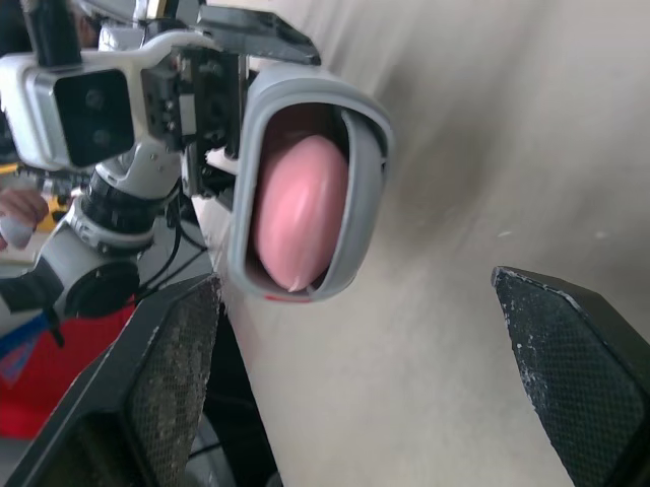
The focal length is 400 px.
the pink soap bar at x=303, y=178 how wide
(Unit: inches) approx. 0.9in
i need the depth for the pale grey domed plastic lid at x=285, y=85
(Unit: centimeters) approx. 10.1cm
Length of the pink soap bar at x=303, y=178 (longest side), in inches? approx. 1.7in
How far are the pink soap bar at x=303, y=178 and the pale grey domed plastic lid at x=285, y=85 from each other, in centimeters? approx. 2.4cm
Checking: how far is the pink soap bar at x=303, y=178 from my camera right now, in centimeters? approx. 10.2cm
